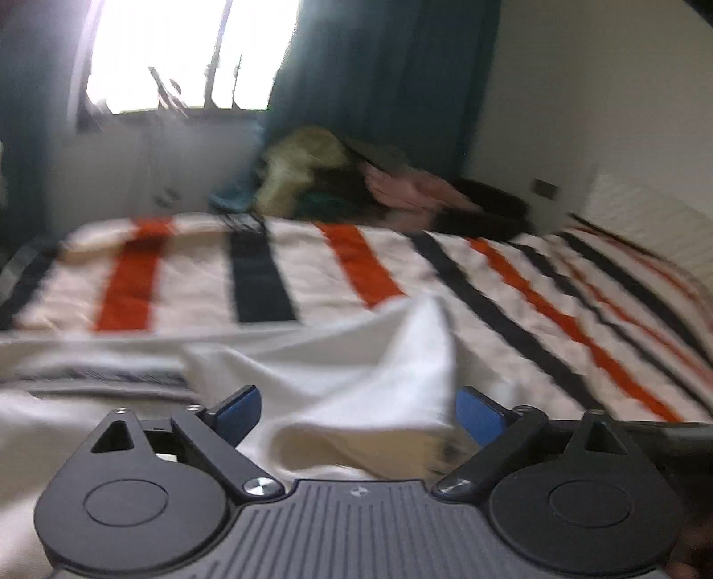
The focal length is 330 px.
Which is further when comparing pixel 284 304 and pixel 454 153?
pixel 454 153

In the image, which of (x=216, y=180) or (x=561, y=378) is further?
(x=216, y=180)

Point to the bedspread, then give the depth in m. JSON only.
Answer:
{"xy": [513, 312], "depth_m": 0.627}

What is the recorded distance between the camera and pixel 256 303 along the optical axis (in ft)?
1.50

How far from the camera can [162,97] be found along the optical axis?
3.224 ft

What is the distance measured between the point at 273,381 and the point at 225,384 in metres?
0.05

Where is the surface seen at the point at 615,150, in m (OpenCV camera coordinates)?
(1.262, -0.804, 1.162)

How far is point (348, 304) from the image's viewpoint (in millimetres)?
516

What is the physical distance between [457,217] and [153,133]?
1486 millimetres

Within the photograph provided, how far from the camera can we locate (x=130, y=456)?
0.06 metres

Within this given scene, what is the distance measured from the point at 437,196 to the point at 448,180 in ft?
2.39

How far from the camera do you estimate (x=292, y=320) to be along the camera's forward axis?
44.6cm

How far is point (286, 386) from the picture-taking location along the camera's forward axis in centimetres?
26.9

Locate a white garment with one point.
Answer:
[364,383]

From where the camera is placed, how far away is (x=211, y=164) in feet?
4.74

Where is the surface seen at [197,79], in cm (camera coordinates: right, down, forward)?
(-87.9, -123.8, 129.7)

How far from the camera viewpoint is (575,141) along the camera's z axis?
1375 millimetres

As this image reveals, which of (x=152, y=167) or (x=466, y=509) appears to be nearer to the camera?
(x=466, y=509)

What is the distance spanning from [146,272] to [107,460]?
1.564 ft

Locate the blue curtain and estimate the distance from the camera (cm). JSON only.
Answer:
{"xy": [379, 81], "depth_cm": 154.3}
